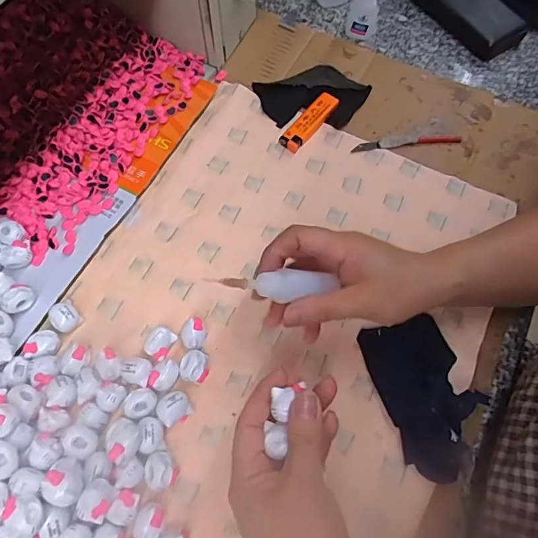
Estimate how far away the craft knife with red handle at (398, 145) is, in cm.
48.1
